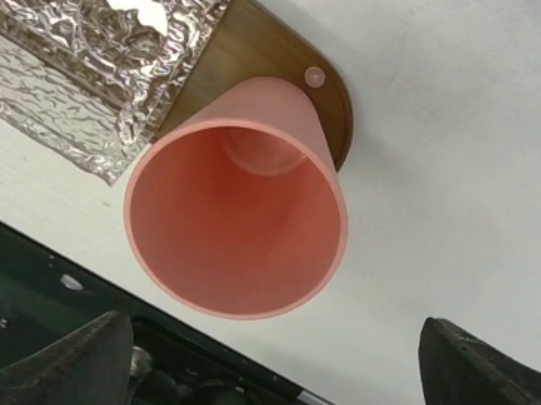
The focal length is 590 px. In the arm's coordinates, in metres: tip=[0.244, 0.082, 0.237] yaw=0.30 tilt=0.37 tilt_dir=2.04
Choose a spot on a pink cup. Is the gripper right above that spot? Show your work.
Pink cup: at (233, 211)
Going straight down, the gripper lands at: (303, 97)
Offset right in the image: about -0.034 m
Offset up in the image: about -0.043 m
Image right, in the arm's axes = (cos(yaw), sin(yaw)) = (cos(0.30), sin(0.30)) = (0.955, 0.296)
Image up, in the arm's axes = (-sin(yaw), cos(yaw)) = (-0.296, 0.955)
Move = offset right * image right + offset up * image up = -0.034 * (0.955, 0.296) + (-0.043) * (-0.296, 0.955) = (-0.020, -0.051) m
New position = tip + move = (0.244, 0.082) + (-0.020, -0.051) = (0.224, 0.031) m
Length of the move = sqrt((-0.020)^2 + (-0.051)^2) = 0.055 m
Lined up (within 0.02 m)? 0.055 >= 0.02, so no
